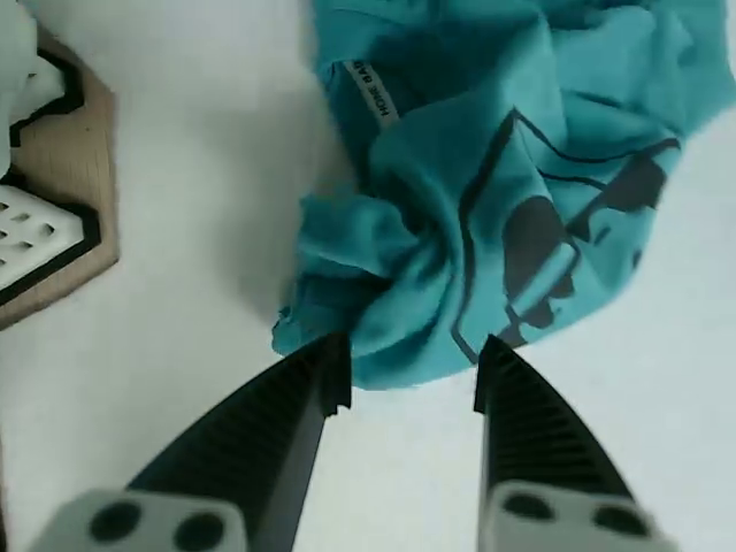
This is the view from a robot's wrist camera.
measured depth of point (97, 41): 19.3 centimetres
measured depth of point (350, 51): 21.0 centimetres
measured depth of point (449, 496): 24.7 centimetres
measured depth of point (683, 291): 25.8 centimetres
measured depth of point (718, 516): 28.2 centimetres
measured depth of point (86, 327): 20.5 centimetres
